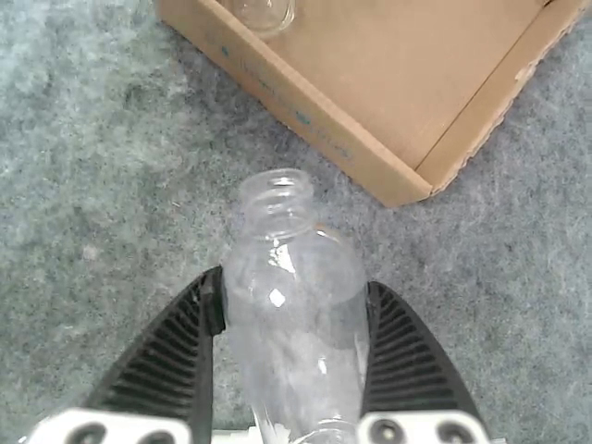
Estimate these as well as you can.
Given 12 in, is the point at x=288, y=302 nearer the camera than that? Yes
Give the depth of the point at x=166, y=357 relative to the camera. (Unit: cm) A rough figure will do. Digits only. 10
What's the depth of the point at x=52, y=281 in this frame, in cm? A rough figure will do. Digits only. 20
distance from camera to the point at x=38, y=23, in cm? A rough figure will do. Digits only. 21
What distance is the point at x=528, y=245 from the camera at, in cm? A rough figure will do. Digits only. 23
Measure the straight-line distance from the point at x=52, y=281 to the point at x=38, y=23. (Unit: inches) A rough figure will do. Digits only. 5
